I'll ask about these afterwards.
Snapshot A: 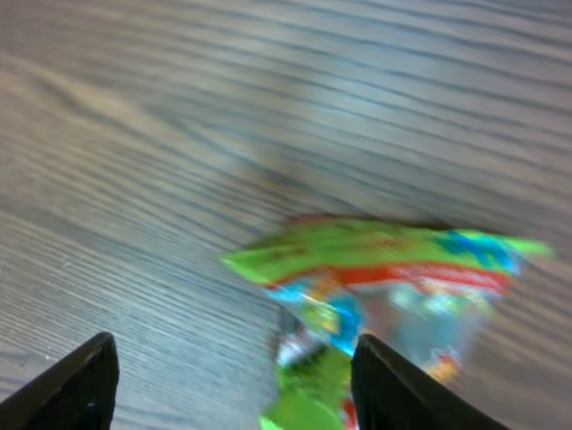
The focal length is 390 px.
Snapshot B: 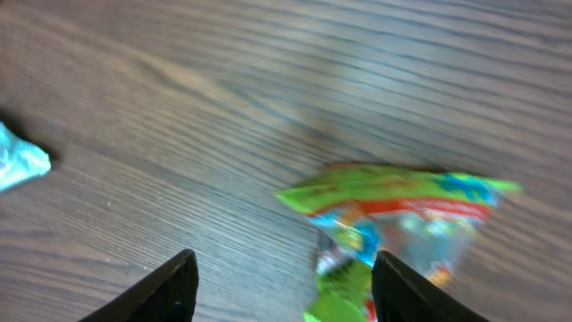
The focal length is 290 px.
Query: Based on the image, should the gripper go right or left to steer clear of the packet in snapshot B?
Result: left
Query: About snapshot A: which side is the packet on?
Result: right
